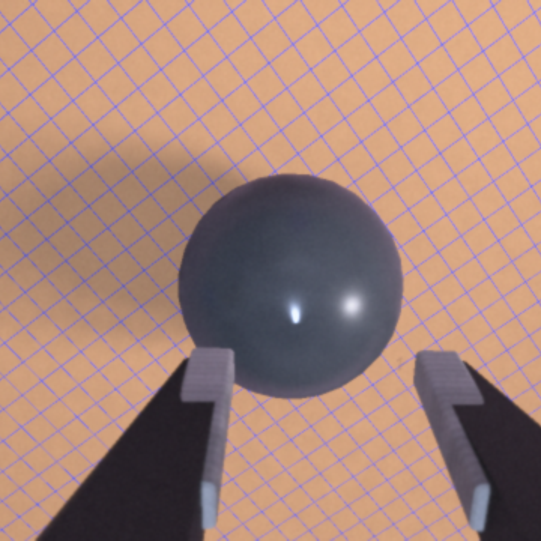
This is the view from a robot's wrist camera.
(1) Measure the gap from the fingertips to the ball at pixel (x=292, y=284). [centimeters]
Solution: 2.0
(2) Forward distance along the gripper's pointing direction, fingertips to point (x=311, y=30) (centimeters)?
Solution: 7.4
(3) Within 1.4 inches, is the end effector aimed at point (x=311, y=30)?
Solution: no
